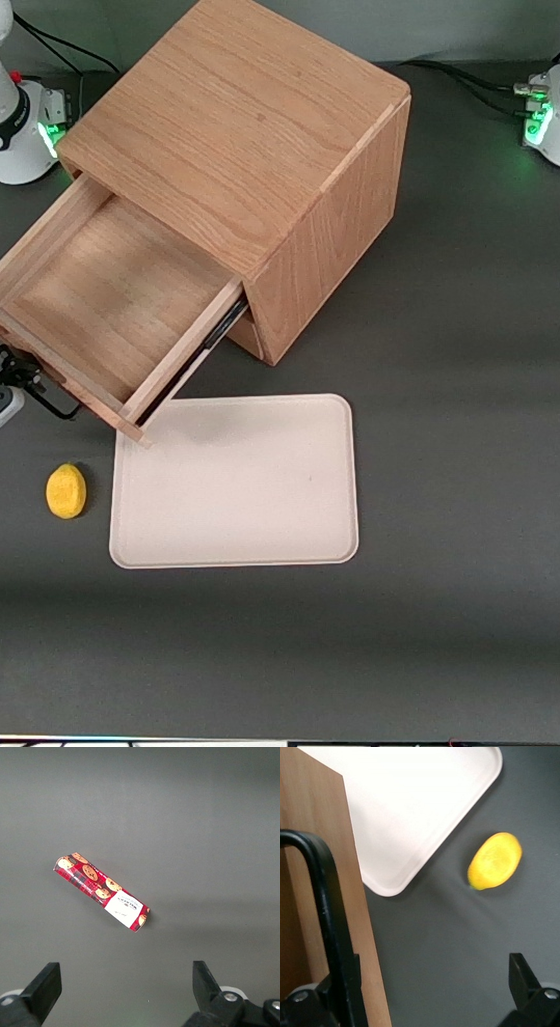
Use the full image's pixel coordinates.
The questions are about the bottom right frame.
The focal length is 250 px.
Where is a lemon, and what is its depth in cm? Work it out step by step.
Position in the image: (495, 860)
Edge pixels: (477, 889), (513, 835)
Apparent span = √((513 - 477)² + (889 - 835)²) = 65 px
True span ≈ 8.6 cm
Distance from the camera = focal length · true span / apparent span = 250 · 8.6 / 65 = 33.1 cm
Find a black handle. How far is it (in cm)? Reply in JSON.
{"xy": [326, 891], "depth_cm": 10.8}
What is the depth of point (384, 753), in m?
0.359
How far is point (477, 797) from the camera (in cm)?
34.8
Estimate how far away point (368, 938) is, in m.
0.199
